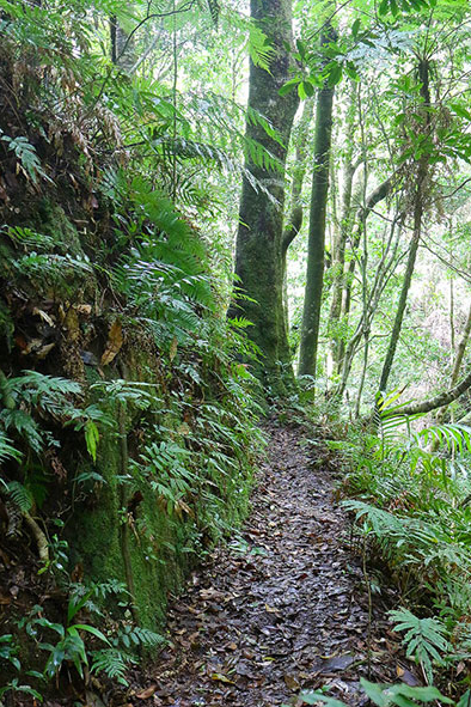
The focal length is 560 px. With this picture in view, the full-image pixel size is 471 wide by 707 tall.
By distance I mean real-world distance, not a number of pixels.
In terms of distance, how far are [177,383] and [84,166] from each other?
1.74 m

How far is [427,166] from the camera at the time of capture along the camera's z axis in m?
6.79

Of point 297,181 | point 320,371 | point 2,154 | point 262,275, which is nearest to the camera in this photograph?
point 2,154

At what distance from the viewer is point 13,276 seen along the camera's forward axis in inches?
122

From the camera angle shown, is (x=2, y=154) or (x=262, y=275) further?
(x=262, y=275)

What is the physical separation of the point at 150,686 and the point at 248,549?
1.58m

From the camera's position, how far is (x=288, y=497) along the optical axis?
561cm

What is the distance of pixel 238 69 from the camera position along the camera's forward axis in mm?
14117

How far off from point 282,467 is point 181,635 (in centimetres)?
339

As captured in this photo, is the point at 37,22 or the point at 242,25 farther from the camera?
the point at 242,25

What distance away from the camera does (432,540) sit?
351 cm

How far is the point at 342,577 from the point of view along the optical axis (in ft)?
12.4

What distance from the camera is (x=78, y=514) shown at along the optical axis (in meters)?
2.96

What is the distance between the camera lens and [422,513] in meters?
4.10

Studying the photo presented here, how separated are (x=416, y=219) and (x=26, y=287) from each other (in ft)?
16.3

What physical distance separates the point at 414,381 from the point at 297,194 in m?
6.69

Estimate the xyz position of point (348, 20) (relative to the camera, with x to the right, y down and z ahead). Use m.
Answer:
(2.16, -6.27, 11.03)

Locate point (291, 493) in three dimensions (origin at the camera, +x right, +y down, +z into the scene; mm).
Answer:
(585, 1476, 5711)

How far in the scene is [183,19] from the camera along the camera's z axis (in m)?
5.90

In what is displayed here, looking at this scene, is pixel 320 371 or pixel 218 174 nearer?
pixel 218 174

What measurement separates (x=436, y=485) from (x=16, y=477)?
3.61 metres

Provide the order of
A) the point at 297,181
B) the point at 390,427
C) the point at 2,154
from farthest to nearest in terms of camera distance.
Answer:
the point at 297,181, the point at 390,427, the point at 2,154

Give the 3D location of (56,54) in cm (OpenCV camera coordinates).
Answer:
(-113, -189, 372)
